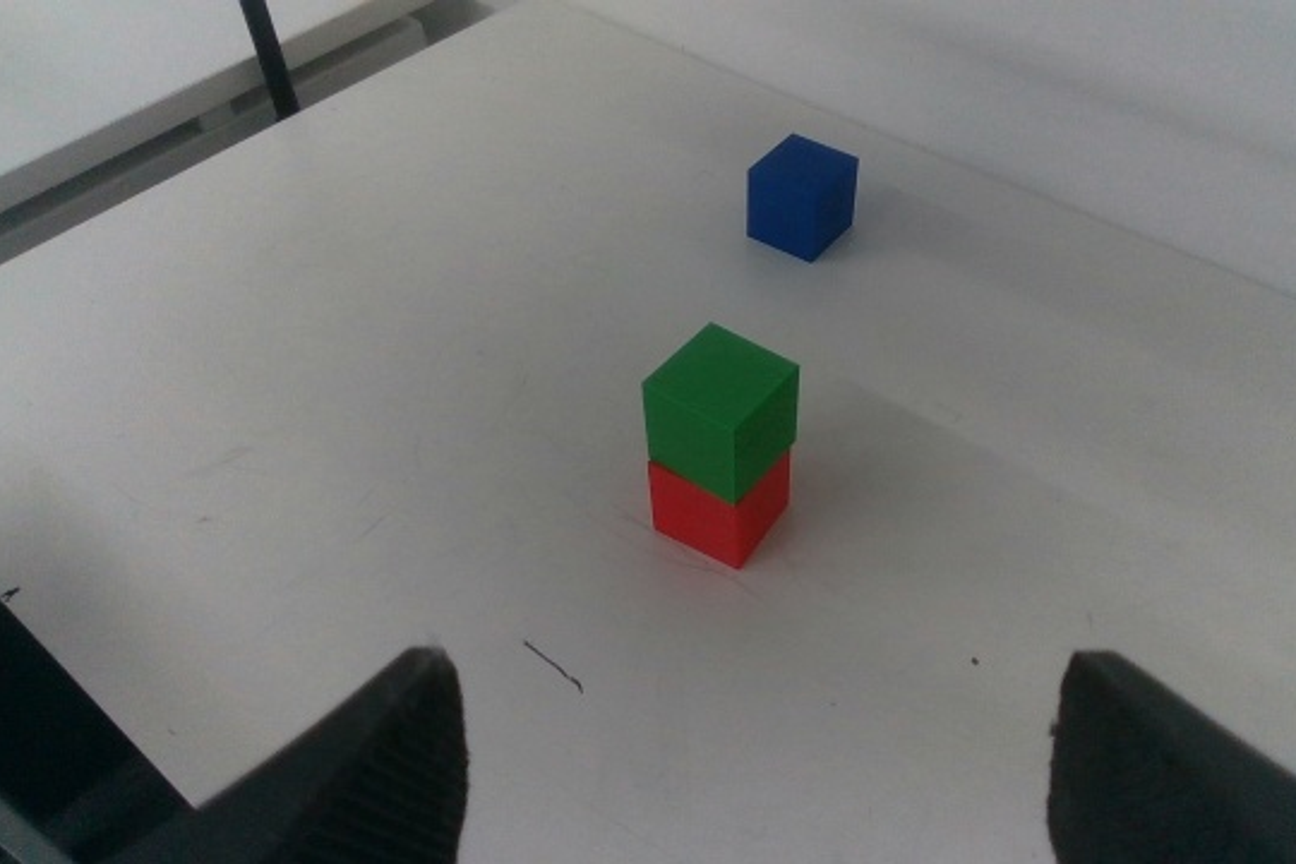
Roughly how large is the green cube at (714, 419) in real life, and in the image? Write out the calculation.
Actual size ~ 6.6 cm
Edges: (684, 475), (755, 345)
Size in the image = sqrt((755 - 684)**2 + (475 - 345)**2) = 148 px
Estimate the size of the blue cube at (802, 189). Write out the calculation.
Actual size ~ 6.7 cm
Edges: (780, 248), (820, 145)
Size in the image = sqrt((820 - 780)**2 + (248 - 145)**2) = 110 px
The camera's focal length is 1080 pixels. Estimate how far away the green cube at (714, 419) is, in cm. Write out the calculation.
Distance = focal length * actual size / size in the image = 1080 * 6.6 / 148 = 48.2 cm
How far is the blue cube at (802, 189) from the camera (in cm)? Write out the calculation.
Distance = focal length * actual size / size in the image = 1080 * 6.7 / 110 = 65.8 cm
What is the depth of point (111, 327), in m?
0.648
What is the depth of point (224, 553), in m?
0.531
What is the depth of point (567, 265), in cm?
67.9
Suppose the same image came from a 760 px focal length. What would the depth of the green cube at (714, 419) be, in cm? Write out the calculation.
Distance = focal length * actual size / size in the image = 760 * 6.6 / 148 = 33.9 cm
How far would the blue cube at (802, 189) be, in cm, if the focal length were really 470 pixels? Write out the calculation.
Distance = focal length * actual size / size in the image = 470 * 6.7 / 110 = 28.6 cm
